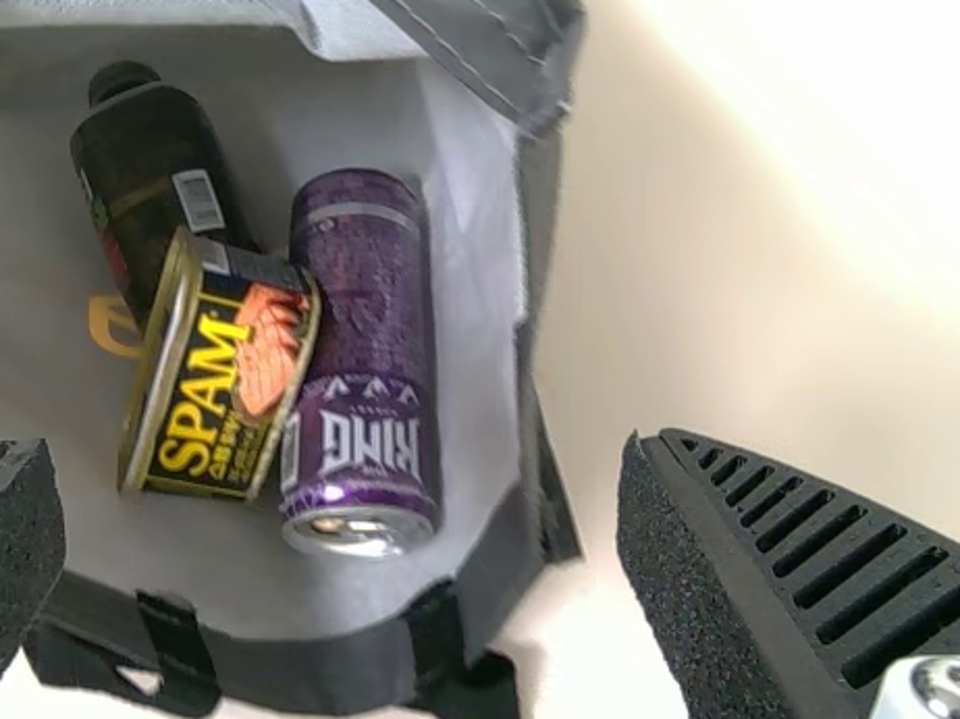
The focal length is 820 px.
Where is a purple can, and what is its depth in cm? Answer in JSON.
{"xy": [362, 483], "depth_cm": 28.3}
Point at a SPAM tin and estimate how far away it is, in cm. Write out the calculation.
Location: (233, 327)
Edges: (185, 494), (253, 254)
Size in the image = sqrt((253 - 185)^2 + (494 - 254)^2) = 249 px
Physical size: about 9.3 cm
Depth = focal length * physical size / size in the image = 820 * 9.3 / 249 = 30.6 cm
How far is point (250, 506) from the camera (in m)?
0.32
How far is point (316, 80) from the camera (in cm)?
42.1
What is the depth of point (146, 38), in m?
0.43
